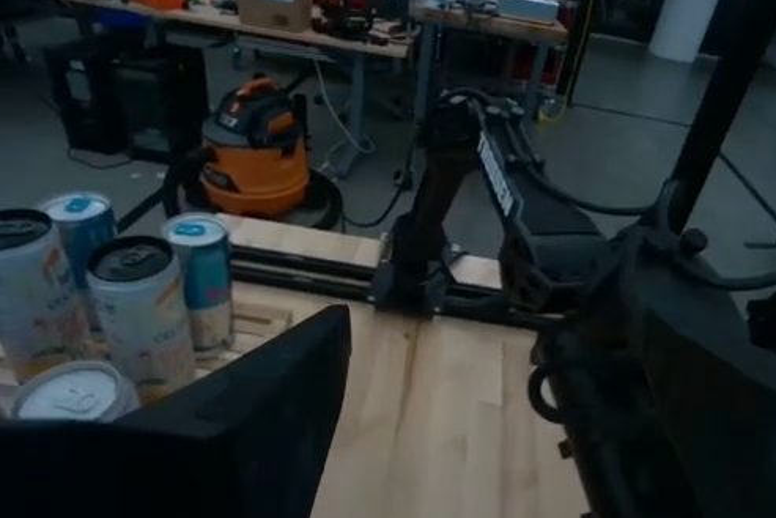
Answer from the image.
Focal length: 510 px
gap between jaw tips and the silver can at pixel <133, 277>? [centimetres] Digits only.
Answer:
33.3
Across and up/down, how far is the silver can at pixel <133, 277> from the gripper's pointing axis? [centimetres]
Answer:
23.4 to the left, 8.4 down
